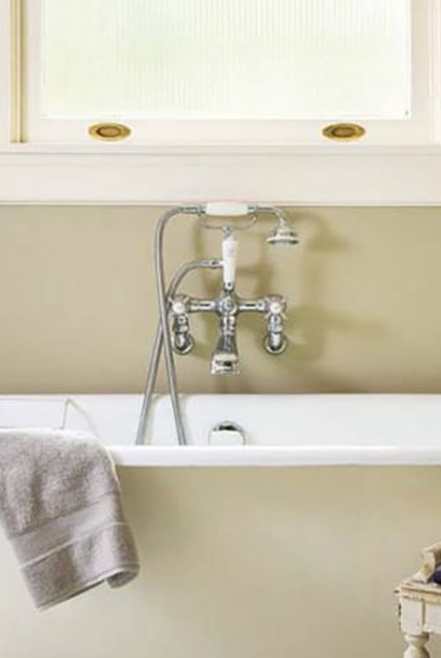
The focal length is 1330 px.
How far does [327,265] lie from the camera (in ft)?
10.2

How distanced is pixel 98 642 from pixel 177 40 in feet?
4.66

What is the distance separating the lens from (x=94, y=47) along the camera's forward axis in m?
3.14

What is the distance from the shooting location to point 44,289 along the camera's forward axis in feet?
10.2

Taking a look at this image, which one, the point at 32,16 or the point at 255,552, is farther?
the point at 32,16

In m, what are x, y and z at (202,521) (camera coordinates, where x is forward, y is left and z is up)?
(2.38, 0.03, -0.33)

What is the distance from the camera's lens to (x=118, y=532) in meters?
2.27

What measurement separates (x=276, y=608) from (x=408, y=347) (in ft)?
2.91

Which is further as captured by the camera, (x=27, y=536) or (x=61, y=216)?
(x=61, y=216)

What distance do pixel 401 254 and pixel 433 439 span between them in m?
0.44

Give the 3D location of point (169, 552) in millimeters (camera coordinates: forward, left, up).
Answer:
(2395, 90, -390)

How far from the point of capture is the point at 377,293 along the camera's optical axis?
10.2 feet

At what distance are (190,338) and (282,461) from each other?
0.77 m

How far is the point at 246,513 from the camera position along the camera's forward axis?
237 cm

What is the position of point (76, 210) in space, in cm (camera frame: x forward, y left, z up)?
(309, 34, 27)

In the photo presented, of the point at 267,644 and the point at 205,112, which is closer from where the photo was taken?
the point at 267,644

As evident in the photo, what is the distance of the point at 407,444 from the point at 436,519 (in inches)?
22.0

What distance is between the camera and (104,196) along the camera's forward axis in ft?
10.1

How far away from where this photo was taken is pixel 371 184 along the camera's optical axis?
3060 mm

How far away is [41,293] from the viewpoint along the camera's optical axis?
3.11 meters

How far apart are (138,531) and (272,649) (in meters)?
0.34
